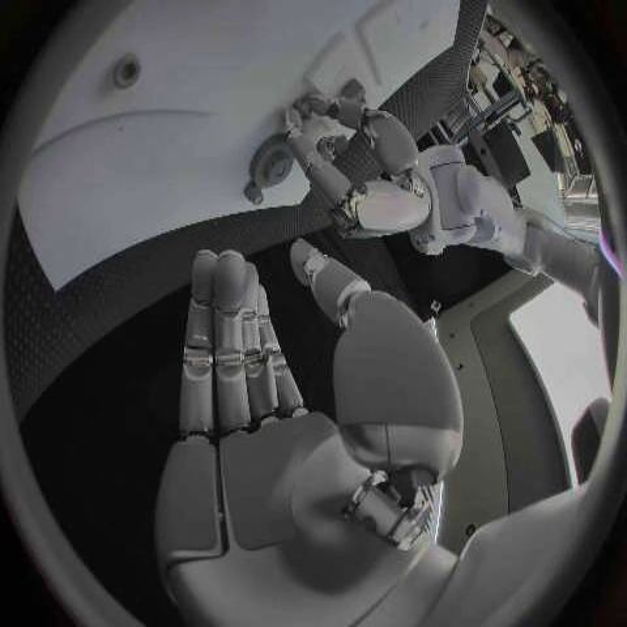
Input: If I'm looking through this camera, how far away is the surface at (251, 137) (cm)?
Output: 13.0 cm
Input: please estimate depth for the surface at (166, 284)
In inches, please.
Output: 8.2 in
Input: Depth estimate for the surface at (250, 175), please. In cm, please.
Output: 17.5 cm
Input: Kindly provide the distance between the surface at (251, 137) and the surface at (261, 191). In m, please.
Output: 0.084 m
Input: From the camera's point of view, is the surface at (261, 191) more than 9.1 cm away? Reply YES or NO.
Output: YES
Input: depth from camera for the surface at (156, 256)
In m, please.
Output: 0.159 m
